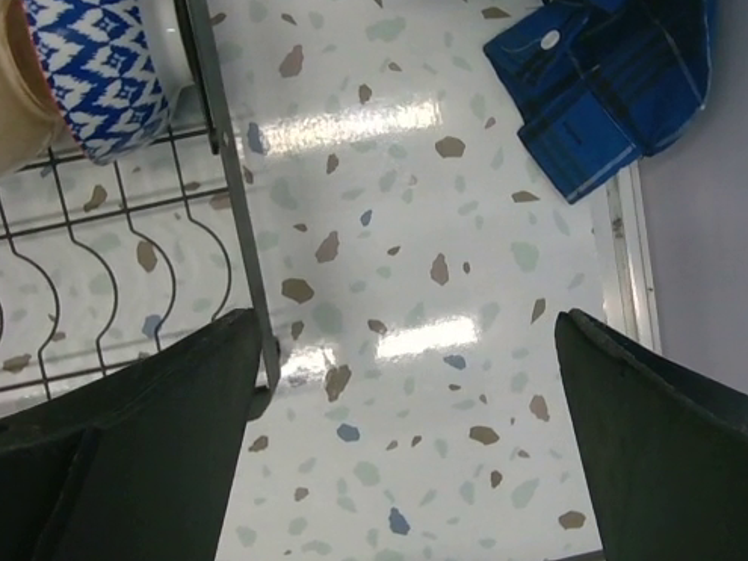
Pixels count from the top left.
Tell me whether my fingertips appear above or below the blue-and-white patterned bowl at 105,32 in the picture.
The fingertips appear below the blue-and-white patterned bowl at 105,32 in the picture.
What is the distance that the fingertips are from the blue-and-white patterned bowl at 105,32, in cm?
About 20.5 centimeters.
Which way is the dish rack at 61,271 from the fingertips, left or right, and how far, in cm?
Looks like 22.1 centimeters to the left.
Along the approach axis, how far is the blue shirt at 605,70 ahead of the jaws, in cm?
Something like 22.3 centimeters.
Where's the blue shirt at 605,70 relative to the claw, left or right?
Pretty sure it's right.
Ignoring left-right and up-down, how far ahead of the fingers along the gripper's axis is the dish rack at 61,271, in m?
Around 0.147 meters to go.
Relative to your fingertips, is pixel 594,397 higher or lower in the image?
Pixel 594,397 is lower in the image.
